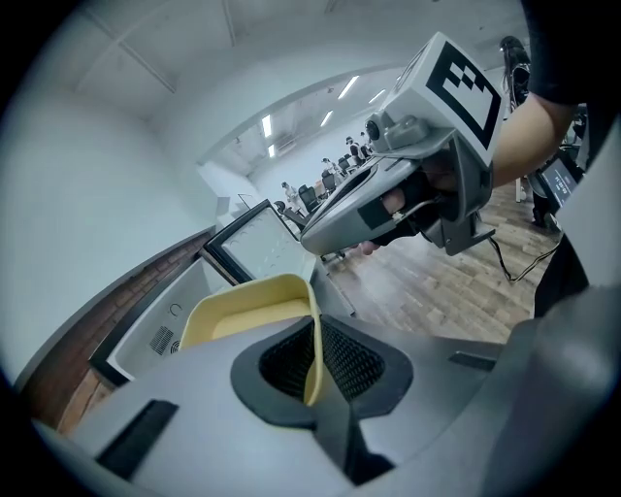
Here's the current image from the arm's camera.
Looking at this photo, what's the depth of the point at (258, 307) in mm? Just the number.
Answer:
159
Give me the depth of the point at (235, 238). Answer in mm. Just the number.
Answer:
495
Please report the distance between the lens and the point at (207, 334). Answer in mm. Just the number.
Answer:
146
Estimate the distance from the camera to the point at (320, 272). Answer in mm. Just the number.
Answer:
840
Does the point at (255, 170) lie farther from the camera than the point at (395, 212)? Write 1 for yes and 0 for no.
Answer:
1
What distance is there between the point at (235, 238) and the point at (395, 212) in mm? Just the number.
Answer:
524
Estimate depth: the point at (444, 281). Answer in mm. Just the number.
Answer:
972
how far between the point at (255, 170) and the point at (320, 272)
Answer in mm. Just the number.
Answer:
4702
